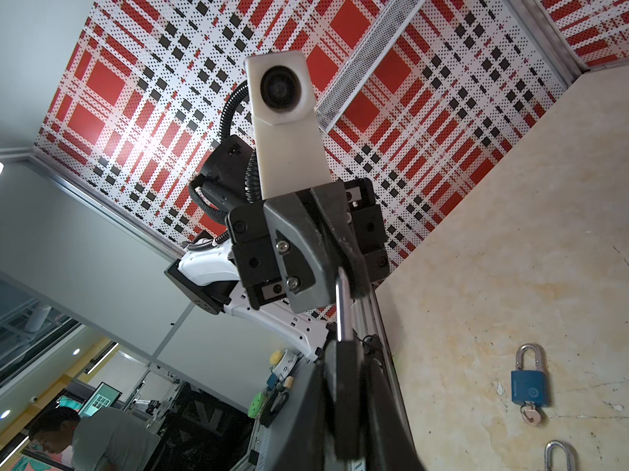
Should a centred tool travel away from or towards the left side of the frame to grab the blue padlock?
away from
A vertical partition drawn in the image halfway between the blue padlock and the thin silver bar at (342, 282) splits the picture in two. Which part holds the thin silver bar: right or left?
left
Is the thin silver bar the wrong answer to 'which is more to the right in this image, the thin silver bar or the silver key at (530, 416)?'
yes
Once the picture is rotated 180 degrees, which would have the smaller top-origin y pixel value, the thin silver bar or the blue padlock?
the blue padlock
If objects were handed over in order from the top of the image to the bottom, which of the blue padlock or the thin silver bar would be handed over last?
the blue padlock
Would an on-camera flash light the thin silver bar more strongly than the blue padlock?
yes
